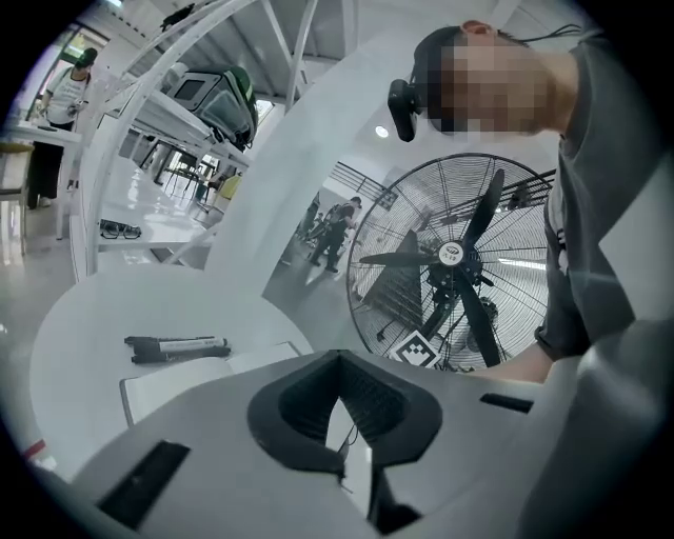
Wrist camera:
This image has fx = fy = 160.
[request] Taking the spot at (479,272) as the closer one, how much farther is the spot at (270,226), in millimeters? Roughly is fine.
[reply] 176
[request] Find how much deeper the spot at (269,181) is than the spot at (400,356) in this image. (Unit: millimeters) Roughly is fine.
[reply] 258
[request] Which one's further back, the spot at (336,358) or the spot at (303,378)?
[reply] spot at (336,358)
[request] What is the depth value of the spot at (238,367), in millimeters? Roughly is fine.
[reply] 204
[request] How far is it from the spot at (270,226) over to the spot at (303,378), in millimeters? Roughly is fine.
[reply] 560
